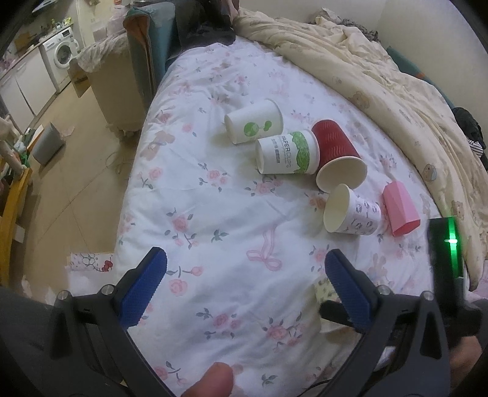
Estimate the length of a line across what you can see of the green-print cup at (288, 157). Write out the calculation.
True size ≈ 6.1 cm
Edges: (288, 132), (288, 173)
Size in pixels = 173 - 132 = 41 px
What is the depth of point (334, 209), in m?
0.254
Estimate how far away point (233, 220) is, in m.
0.250
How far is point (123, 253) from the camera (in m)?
0.190
